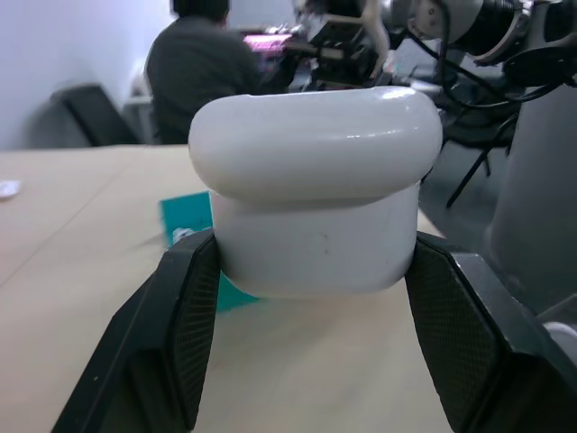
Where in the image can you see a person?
(203, 71)

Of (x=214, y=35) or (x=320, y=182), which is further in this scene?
(x=214, y=35)

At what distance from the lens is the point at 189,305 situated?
0.069m

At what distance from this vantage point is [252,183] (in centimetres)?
7.6

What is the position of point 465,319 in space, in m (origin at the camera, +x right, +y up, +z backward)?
(0.033, -0.020, -0.064)

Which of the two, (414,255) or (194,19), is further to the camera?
(194,19)

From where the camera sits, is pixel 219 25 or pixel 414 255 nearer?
pixel 414 255

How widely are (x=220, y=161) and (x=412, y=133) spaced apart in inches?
1.59

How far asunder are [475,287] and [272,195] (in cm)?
4.4

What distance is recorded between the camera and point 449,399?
0.070 m

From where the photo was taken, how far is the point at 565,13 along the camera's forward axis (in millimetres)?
295

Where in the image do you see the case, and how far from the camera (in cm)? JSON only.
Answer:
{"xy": [315, 234], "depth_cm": 8.3}

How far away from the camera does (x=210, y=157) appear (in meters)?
0.076

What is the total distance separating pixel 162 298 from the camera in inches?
2.58

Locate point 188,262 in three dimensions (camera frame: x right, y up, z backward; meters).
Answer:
(-0.021, -0.010, -0.076)

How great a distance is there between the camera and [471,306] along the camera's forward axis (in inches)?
2.47

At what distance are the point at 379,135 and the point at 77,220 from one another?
46.7 centimetres

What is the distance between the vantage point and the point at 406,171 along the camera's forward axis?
0.243 ft
